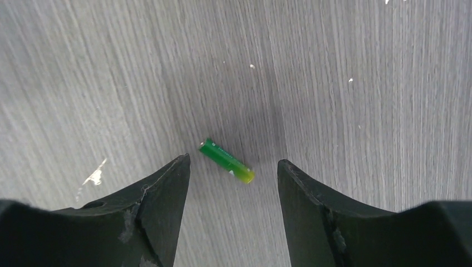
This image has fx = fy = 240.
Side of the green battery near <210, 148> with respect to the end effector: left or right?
The answer is left.
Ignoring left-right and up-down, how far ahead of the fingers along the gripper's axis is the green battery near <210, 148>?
About 15 millimeters along the axis.
